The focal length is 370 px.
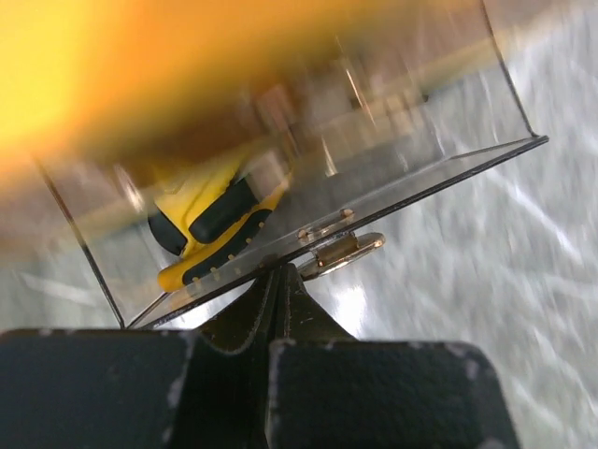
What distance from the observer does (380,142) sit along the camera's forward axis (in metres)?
0.192

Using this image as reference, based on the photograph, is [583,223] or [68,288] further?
[583,223]

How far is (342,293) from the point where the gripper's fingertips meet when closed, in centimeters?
5.8

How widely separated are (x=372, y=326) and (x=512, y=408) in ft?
0.321

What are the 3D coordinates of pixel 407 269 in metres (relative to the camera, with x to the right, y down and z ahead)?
(0.060, 0.023, 0.198)

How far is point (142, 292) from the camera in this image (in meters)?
0.185

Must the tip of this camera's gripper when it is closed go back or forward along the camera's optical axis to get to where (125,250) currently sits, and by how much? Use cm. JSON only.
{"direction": "forward", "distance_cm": 3.4}

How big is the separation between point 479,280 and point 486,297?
0.011 meters

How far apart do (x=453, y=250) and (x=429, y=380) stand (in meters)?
0.184

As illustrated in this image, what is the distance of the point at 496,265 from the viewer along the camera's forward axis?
0.203 m

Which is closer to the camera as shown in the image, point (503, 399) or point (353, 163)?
point (503, 399)

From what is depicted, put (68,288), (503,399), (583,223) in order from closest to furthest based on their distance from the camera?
(503,399)
(68,288)
(583,223)

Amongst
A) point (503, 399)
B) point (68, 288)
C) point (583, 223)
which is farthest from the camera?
point (583, 223)

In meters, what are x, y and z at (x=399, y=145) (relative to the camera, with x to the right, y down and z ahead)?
(0.054, -0.043, 0.194)

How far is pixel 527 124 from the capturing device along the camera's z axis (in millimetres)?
201

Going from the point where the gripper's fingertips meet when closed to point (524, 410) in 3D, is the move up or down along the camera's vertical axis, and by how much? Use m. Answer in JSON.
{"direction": "down", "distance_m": 0.088}

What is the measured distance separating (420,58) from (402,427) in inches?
7.94

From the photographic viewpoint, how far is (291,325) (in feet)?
0.272

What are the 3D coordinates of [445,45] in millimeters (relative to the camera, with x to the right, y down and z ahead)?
(79, -97, 194)

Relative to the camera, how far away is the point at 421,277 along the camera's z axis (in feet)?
0.653

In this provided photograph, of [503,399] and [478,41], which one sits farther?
[478,41]

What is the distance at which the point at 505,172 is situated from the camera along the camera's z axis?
201 millimetres

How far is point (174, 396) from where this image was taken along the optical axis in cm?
3.2

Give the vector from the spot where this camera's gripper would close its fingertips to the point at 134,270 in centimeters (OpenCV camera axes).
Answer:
(-7.7, 0.5, 3.5)

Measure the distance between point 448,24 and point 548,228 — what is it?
12.6cm

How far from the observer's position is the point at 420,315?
0.200 m

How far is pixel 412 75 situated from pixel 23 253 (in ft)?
0.713
